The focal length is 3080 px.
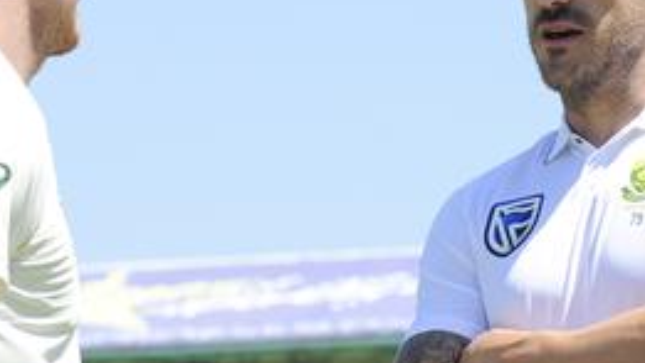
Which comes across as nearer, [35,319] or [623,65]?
[35,319]

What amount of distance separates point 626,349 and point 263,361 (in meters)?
27.5

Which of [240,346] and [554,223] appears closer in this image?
[554,223]

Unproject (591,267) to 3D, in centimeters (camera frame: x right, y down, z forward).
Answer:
(43, 14, 498)

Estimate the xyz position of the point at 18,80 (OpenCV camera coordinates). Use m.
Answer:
(-0.41, -0.14, 4.10)

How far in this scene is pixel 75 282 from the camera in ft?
13.4

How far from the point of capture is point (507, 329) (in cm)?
505

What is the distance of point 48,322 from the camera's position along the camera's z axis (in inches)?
157

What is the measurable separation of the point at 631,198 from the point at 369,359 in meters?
27.1

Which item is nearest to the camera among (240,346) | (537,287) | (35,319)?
(35,319)

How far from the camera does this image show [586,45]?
515cm

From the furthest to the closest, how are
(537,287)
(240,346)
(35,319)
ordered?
1. (240,346)
2. (537,287)
3. (35,319)

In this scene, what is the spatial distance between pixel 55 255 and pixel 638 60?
148cm

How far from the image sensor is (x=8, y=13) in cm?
414

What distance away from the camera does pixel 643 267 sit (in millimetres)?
4930

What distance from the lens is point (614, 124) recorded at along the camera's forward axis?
17.0ft

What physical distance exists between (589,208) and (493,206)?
258 millimetres

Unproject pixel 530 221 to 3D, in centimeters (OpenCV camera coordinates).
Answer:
(34, 7, 511)

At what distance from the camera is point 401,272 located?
99.4 ft

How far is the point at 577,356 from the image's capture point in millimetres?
4818

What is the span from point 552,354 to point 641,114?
1.66 feet

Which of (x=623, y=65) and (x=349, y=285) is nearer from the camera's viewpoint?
(x=623, y=65)

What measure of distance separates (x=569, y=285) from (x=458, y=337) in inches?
10.2
